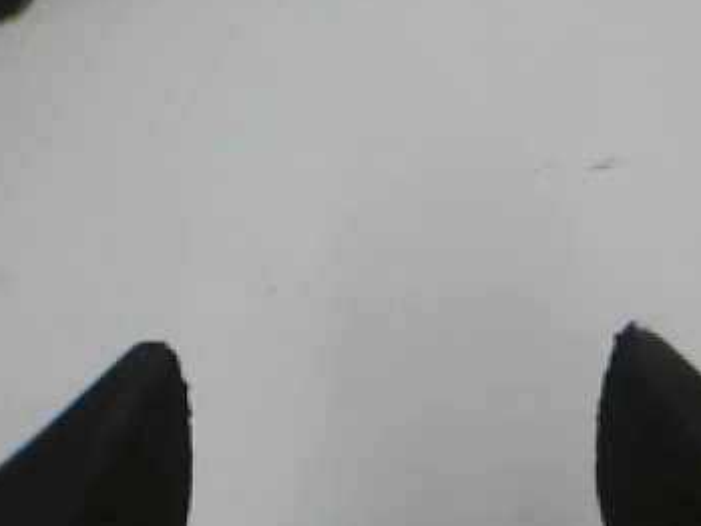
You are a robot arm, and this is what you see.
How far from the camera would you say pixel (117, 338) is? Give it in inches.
13.8

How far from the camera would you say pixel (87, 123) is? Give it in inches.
15.7

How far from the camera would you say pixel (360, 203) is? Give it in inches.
14.8

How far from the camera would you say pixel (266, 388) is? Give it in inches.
13.4

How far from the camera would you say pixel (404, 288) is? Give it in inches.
14.0

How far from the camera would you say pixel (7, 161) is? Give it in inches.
15.4

